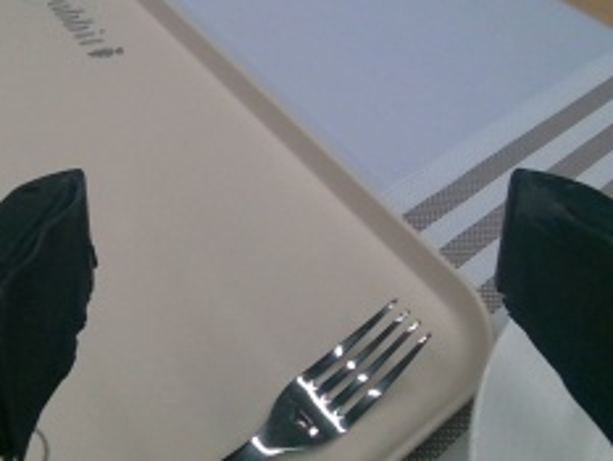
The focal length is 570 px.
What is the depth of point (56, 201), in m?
0.081
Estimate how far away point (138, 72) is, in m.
0.320
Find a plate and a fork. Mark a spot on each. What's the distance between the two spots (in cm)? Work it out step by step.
Plate: at (540, 443), depth ≈ 17.0 cm
Fork: at (317, 412), depth ≈ 20.1 cm
Difference in the image plane ≈ 6.3 cm
Depth difference = 20.1 - 17.0 = 3.1 cm
Straight-line distance = √(difference in the image plane² + depth difference²) = √(6.3² + 3.1²) = 7.0 cm
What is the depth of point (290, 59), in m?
0.339
